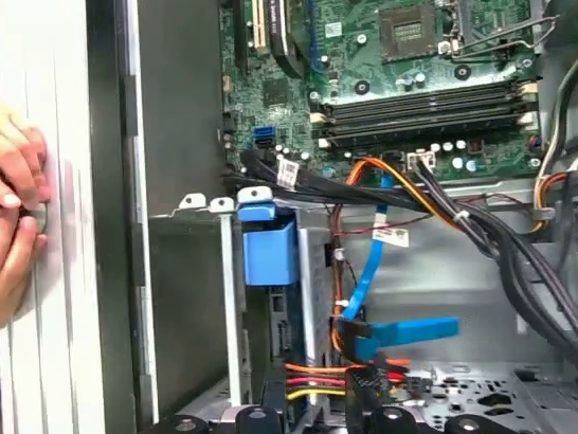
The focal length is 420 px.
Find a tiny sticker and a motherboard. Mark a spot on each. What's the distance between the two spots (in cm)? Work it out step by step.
Tiny sticker: pixel (333, 29), depth ≈ 34.3 cm
Motherboard: pixel (350, 61), depth ≈ 33.8 cm
Difference across the image ≈ 3.2 cm
Depth difference = 34.3 - 33.8 = 0.5 cm
Straight-line distance = √(difference across the image² + depth difference²) = √(3.2² + 0.5²) = 3.2 cm
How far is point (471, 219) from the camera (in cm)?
26.1
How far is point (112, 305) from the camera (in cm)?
20.9
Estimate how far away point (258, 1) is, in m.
0.35
